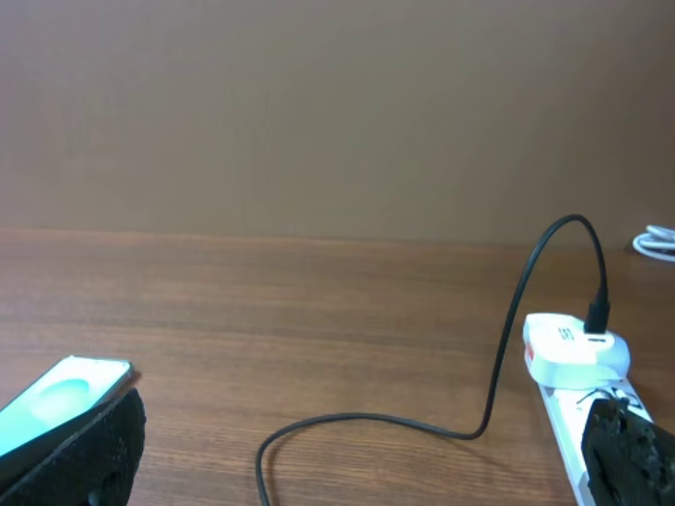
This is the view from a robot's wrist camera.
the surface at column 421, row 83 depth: 0.548 m
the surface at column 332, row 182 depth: 0.620 m
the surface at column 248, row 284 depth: 0.536 m
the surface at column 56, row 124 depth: 0.637 m
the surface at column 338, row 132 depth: 0.589 m
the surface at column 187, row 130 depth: 0.615 m
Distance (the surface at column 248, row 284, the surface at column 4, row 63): 0.435 m
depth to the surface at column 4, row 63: 0.609 m
